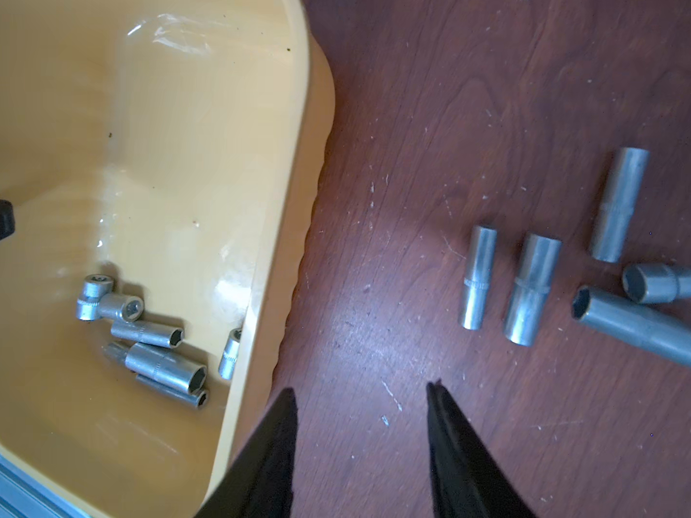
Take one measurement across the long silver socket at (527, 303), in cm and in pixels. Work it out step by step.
Actual size ≈ 4.6 cm
Edges: (517, 343), (545, 237)
Size in the image = √((545 − 517)² + (343 − 237)²) = 110 px
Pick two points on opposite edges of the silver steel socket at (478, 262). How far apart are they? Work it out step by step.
Actual size ≈ 4.6 cm
Edges: (468, 329), (485, 226)
Size in the image = √((485 − 468)² + (329 − 226)²) = 104 px
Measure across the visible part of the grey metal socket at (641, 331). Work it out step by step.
Actual size ≈ 1.6 cm
Edges: (636, 346), (651, 308)
Size in the image = √((651 − 636)² + (346 − 308)²) = 41 px
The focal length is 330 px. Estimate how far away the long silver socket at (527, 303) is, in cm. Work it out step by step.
Depth = focal length × actual size / size in the image = 330 × 4.6 / 110 = 13.8 cm
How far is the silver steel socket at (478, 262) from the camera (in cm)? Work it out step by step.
Depth = focal length × actual size / size in the image = 330 × 4.6 / 104 = 14.6 cm
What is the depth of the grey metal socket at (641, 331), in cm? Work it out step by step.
Depth = focal length × actual size / size in the image = 330 × 1.6 / 41 = 12.9 cm
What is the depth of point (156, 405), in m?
0.205
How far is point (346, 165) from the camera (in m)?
0.171
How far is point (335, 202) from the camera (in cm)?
17.4
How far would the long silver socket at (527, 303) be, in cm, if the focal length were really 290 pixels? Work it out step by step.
Depth = focal length × actual size / size in the image = 290 × 4.6 / 110 = 12.1 cm
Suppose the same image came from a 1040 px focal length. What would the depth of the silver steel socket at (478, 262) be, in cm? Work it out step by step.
Depth = focal length × actual size / size in the image = 1040 × 4.6 / 104 = 46.0 cm
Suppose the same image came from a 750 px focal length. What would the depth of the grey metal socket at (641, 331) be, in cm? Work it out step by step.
Depth = focal length × actual size / size in the image = 750 × 1.6 / 41 = 29.3 cm
